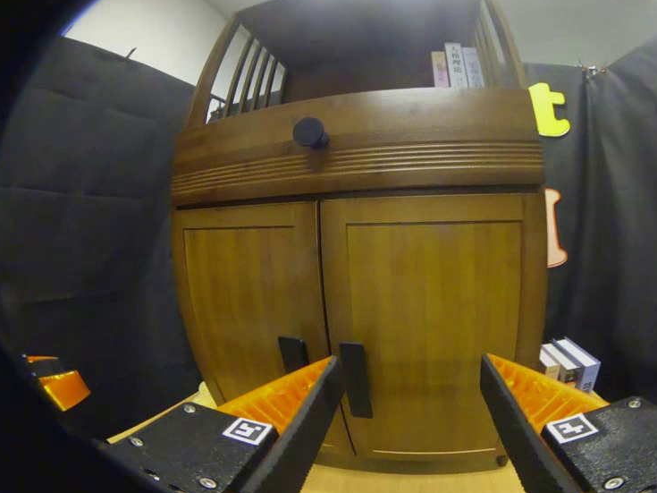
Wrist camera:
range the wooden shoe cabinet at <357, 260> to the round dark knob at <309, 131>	184 mm
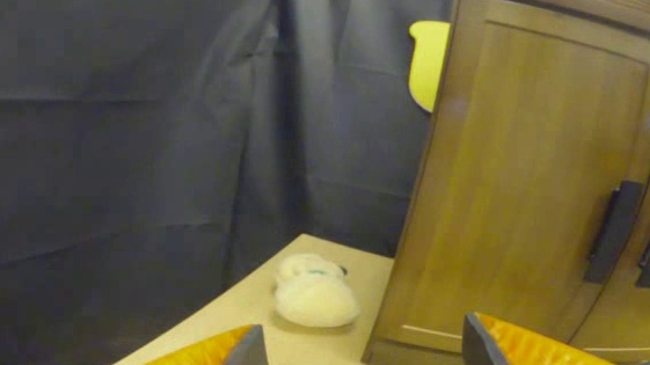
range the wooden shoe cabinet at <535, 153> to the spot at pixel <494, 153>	35 mm
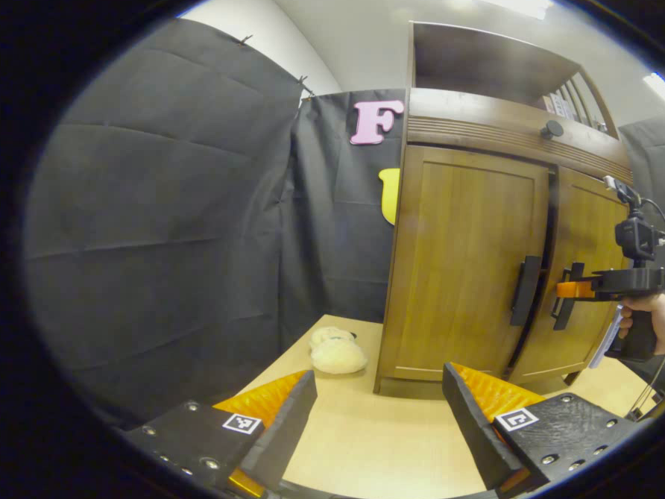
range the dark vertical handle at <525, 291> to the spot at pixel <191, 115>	919 mm
